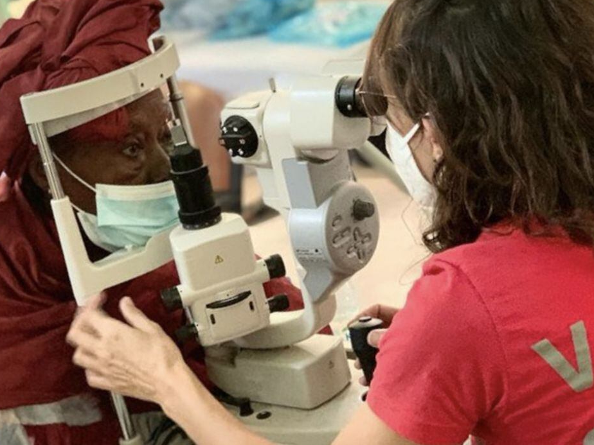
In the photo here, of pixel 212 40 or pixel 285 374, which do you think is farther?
pixel 212 40

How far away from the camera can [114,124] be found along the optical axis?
4.03ft

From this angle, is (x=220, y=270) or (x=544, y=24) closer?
(x=544, y=24)

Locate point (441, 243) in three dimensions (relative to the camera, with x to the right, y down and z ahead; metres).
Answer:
(0.15, 0.02, 1.04)

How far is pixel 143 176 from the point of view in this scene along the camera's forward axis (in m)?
1.27

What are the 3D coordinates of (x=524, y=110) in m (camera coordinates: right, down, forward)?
(0.20, -0.10, 0.92)

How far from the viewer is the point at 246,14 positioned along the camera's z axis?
11.6ft

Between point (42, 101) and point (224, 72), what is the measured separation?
219 cm

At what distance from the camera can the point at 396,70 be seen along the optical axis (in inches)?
37.9

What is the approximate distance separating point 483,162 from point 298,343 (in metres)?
0.42

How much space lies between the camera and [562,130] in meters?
0.93

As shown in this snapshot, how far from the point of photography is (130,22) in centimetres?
124

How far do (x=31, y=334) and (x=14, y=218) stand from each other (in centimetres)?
15

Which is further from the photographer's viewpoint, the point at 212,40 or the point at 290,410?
the point at 212,40

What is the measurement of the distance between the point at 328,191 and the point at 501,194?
256mm

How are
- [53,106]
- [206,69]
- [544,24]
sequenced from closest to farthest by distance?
[544,24] < [53,106] < [206,69]

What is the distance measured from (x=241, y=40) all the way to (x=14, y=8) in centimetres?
132

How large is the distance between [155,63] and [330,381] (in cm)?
44

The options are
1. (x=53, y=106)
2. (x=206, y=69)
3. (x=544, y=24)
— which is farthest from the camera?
(x=206, y=69)

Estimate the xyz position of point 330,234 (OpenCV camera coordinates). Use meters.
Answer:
(0.04, 0.01, 1.16)

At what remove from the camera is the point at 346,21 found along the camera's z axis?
11.2 ft

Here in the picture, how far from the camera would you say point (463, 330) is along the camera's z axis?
91 centimetres

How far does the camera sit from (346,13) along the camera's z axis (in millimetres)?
3486
